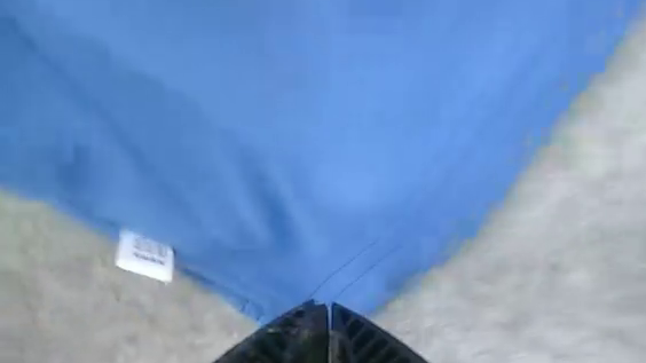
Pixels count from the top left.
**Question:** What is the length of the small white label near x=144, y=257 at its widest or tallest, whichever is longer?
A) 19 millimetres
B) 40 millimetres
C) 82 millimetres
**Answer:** A)

